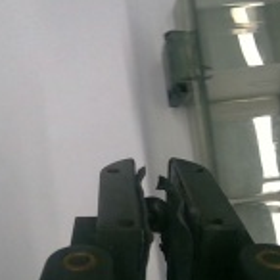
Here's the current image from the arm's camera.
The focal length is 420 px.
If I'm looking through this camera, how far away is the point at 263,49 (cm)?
20.8 centimetres

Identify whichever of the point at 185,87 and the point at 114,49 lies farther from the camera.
The point at 114,49

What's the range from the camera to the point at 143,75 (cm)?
20.1 centimetres

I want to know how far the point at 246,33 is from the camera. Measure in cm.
20.8 centimetres

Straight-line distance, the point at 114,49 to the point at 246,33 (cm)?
6.4 centimetres

